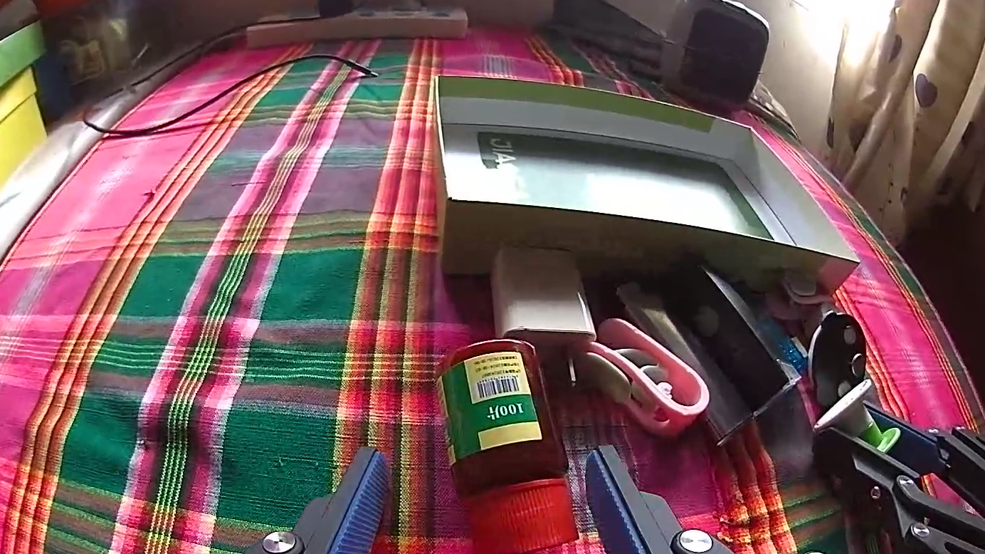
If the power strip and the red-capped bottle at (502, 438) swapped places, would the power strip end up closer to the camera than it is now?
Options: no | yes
yes
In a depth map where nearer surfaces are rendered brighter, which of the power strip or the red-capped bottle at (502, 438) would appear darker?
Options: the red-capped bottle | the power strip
the power strip
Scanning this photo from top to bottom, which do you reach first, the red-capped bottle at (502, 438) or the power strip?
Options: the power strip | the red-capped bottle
the power strip
